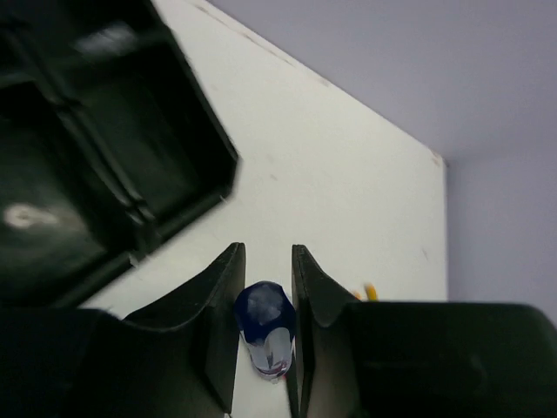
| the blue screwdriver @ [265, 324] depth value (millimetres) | 109 |
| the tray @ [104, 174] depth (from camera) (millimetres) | 264 |
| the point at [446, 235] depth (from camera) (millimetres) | 805 |
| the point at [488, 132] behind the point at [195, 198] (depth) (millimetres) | 337 |
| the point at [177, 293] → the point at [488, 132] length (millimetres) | 797 |
